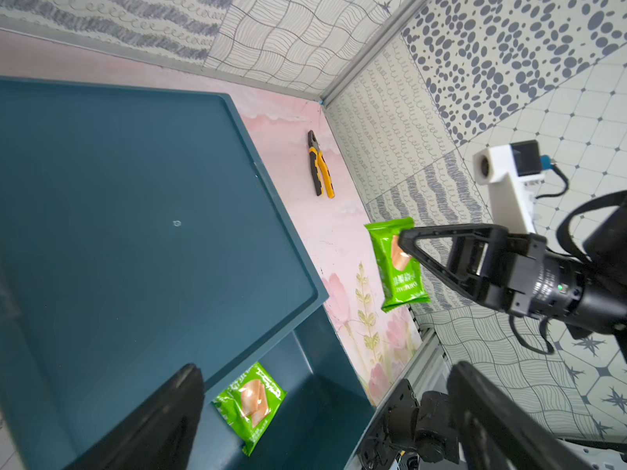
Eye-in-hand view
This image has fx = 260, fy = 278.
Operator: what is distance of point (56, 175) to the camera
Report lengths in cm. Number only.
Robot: 15.0
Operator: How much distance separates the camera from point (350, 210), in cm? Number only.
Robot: 69.0
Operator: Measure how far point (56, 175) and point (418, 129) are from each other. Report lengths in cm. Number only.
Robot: 70.7
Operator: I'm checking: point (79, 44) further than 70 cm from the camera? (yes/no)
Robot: No
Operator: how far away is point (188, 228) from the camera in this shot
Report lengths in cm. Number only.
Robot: 18.6
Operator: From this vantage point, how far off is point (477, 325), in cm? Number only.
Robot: 66.9
